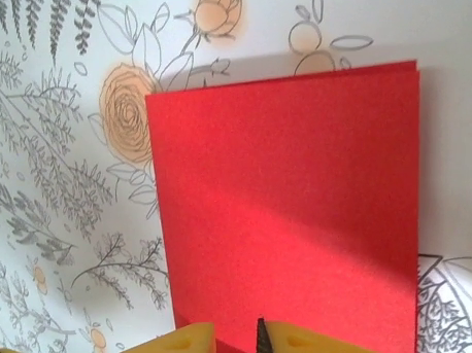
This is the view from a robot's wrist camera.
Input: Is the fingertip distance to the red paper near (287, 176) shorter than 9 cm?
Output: Yes
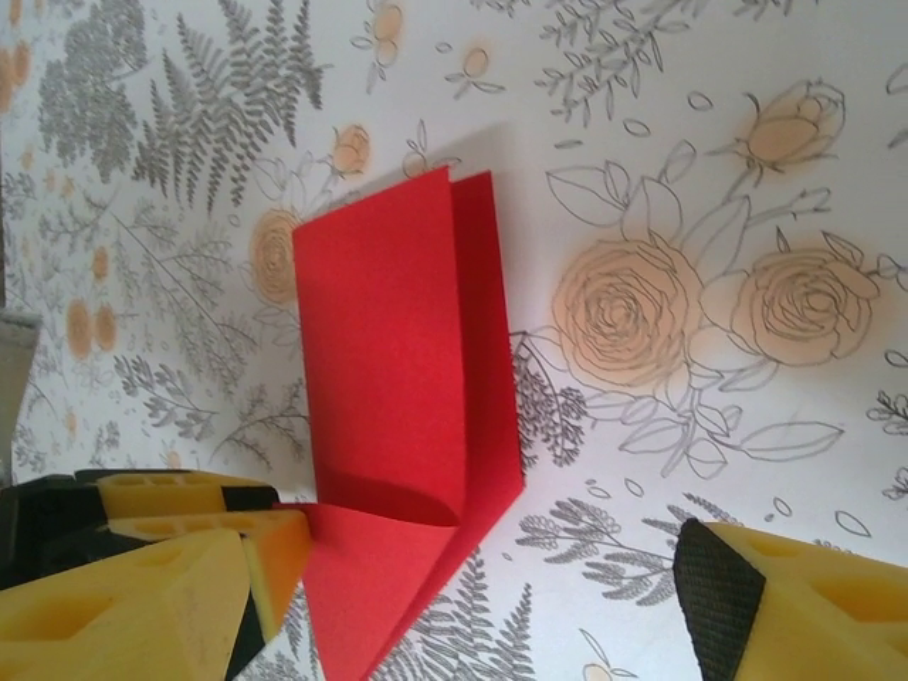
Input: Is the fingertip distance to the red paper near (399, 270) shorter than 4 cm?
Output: No
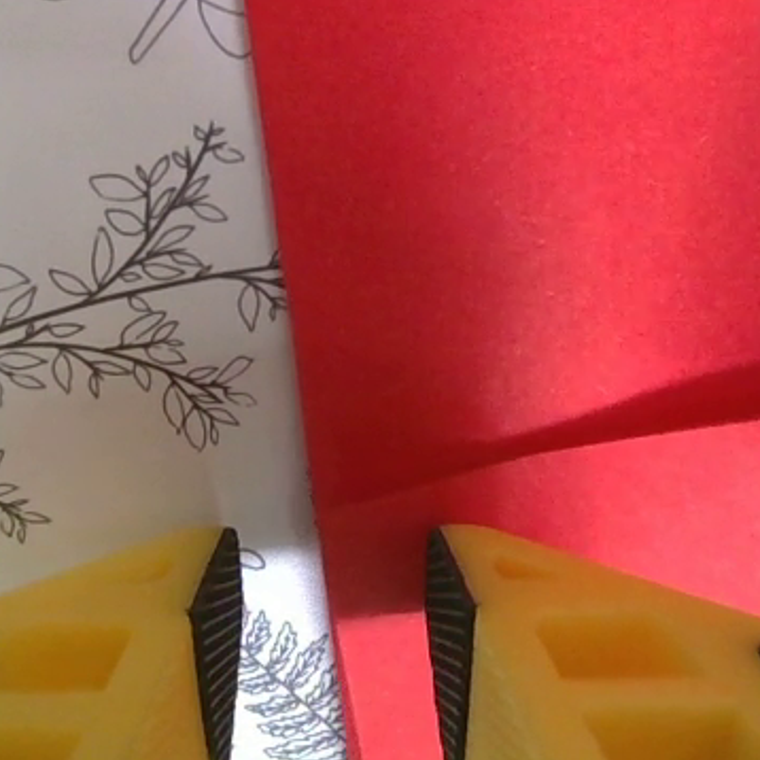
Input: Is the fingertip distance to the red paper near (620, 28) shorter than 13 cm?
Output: Yes
